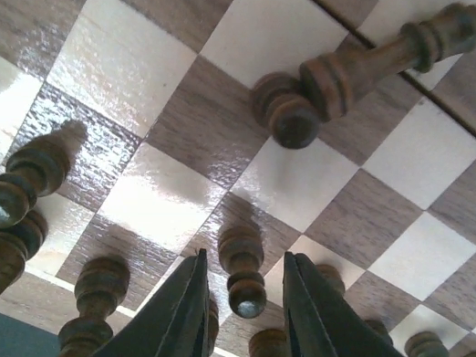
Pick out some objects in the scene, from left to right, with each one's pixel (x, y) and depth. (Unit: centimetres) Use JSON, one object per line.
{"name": "brown wooden chess piece", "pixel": [241, 250], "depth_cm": 11.1}
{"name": "brown wooden chess piece", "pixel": [279, 105], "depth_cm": 8.1}

